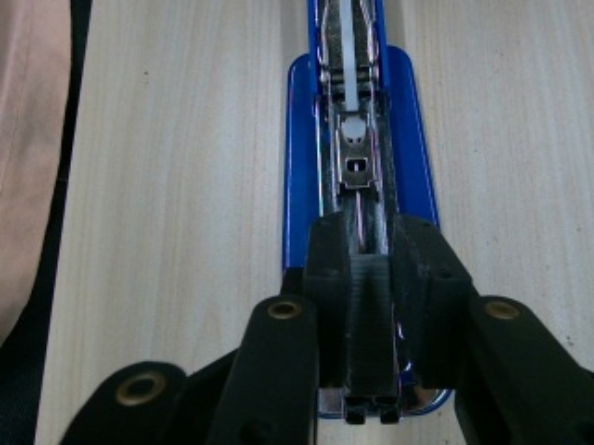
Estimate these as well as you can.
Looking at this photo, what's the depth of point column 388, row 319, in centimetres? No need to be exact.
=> 9 centimetres
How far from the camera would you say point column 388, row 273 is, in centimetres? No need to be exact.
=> 10 centimetres
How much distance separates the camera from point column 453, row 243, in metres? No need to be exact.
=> 0.14 metres
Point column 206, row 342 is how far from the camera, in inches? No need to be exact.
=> 6 inches
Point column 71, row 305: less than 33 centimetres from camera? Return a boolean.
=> true
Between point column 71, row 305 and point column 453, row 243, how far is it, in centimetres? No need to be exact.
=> 15 centimetres
